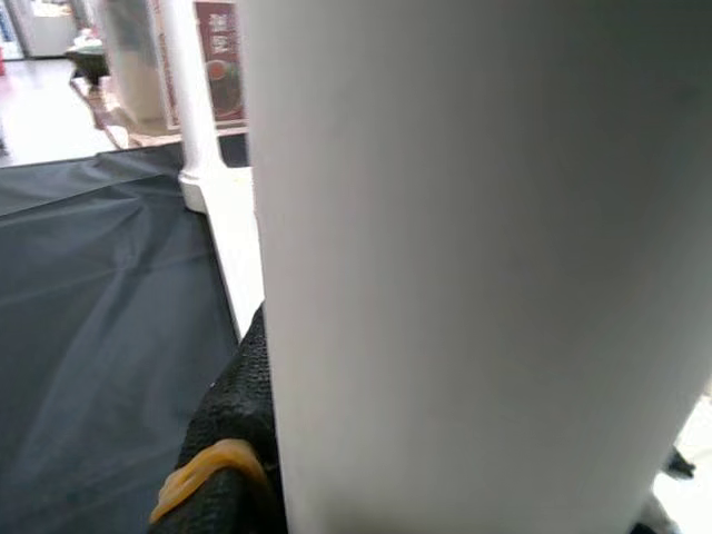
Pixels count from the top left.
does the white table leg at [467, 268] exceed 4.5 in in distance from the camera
Nope
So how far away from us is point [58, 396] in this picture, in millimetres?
261
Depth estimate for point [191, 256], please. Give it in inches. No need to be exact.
16
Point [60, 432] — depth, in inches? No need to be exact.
10
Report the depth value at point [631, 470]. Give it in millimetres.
61
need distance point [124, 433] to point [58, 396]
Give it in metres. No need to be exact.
0.05
